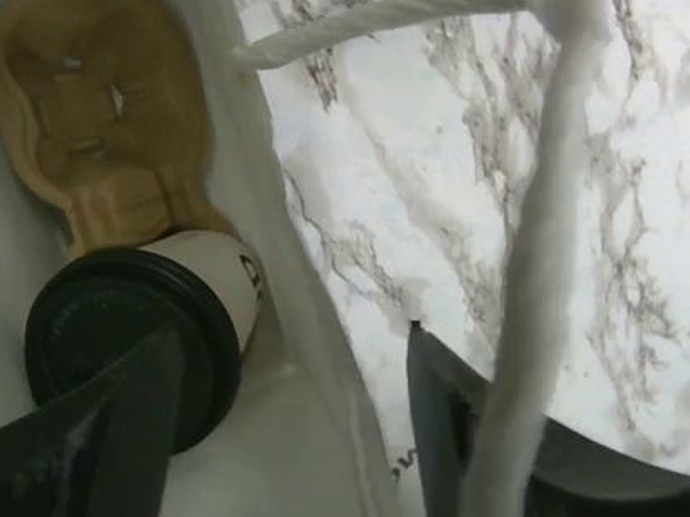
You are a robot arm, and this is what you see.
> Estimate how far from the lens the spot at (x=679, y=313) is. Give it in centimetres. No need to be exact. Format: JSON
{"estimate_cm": 55}
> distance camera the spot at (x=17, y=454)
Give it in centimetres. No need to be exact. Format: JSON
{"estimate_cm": 8}
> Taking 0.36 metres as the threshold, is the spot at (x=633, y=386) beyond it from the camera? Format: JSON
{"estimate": true}
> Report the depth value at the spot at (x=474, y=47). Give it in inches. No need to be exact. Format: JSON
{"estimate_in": 18}
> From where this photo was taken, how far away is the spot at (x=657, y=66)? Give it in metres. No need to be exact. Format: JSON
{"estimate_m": 0.52}
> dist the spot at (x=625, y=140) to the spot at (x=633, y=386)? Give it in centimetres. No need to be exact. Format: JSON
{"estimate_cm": 20}
